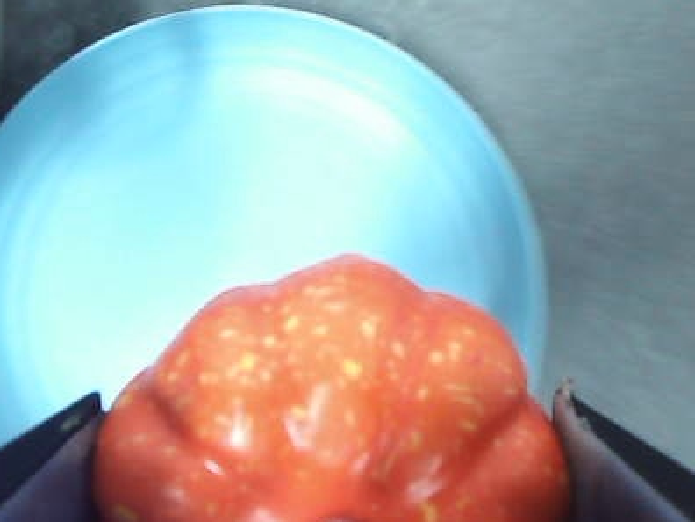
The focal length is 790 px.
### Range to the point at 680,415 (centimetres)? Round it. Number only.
29

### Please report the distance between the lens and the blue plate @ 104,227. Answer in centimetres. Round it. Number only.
29

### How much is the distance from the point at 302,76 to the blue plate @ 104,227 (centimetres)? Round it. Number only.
9

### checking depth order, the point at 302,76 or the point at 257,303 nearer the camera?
point at 257,303

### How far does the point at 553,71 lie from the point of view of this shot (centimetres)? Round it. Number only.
31

